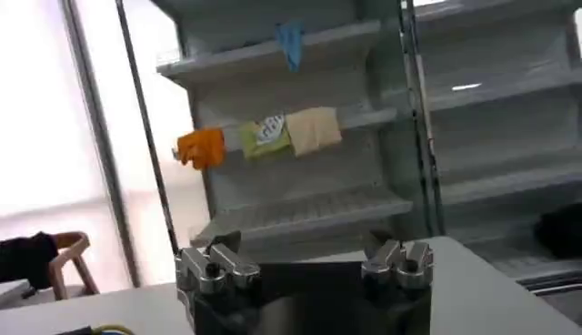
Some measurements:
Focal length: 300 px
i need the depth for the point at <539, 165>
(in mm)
Somewhere near 1329 millimeters.

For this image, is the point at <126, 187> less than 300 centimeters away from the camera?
yep

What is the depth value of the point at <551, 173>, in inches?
It's 46.6 inches away.

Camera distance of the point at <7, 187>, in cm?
Depth: 193.5 centimeters.

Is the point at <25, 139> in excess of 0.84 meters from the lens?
yep

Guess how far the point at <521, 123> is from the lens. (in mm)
Roughly 1506 millimeters from the viewpoint.

